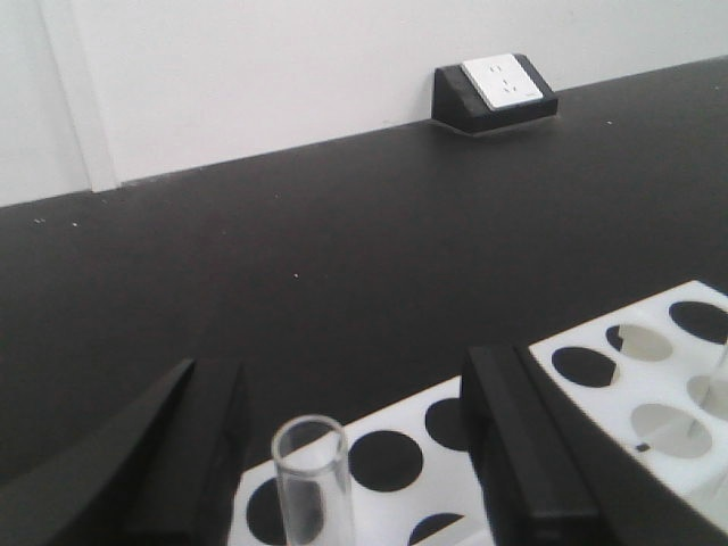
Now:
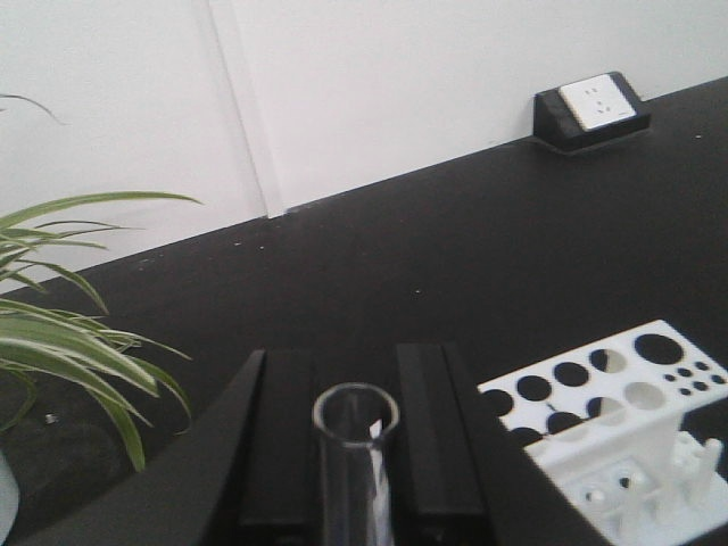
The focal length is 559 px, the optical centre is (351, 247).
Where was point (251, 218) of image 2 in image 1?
[68, 192]
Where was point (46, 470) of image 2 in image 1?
out of view
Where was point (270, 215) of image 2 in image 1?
[95, 189]
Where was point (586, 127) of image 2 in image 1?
[492, 106]
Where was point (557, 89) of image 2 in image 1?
[460, 64]
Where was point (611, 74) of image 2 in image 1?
[516, 55]
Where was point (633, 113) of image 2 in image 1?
[540, 95]
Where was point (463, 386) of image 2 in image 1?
on the gripper
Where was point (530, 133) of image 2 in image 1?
[429, 114]
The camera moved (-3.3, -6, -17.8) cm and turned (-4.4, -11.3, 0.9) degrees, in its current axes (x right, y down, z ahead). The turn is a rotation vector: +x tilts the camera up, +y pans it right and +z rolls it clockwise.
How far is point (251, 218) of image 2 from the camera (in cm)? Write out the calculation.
In image 1: (68, 192)
Lens distortion: small
Corrected for the turn = (68, 192) rotated by (4.4, 11.3, -0.9) degrees = (192, 157)
Shift in y = 157 - 218 = -61 px
Pixels from centre = 157 - 247 = -90 px
Depth = (focal length * move down - pixels from centre * move ahead) / shift = (559 * (-6) - (-90) * (-17.8)) / (-61) = (-3354 - 1602) / (-61) = -4956 / (-61) = 81.2 cm
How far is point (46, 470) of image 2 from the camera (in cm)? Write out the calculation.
In image 1: out of view, so can't triangulate
Depth by eye: about 49.9 cm
